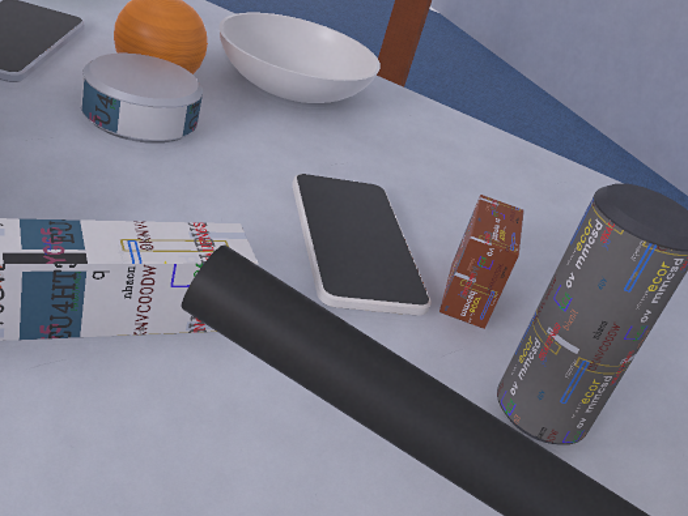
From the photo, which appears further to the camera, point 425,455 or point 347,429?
point 347,429

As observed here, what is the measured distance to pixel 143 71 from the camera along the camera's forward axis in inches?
22.57

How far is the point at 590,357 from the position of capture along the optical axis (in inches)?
14.51

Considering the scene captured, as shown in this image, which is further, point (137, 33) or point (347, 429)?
point (137, 33)

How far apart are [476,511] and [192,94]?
0.36 metres

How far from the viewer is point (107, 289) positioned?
369 millimetres

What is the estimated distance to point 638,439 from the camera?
42.8 cm

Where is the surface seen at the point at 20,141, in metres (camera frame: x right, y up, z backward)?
(-0.214, 0.077, -0.516)

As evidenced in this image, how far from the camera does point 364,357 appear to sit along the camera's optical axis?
0.21m

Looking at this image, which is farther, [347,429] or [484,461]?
[347,429]

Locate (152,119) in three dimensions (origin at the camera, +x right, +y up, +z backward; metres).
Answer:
(-0.134, 0.097, -0.545)

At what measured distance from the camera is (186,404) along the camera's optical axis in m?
0.36

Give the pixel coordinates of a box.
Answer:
(483, 261)

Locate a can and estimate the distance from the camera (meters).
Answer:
[598,311], 0.356 meters

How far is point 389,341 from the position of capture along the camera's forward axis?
1.450 ft

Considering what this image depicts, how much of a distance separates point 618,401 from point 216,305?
0.32m

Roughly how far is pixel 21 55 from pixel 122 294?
1.056 ft

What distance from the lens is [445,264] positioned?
52.8 centimetres

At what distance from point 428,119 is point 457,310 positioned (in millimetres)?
314
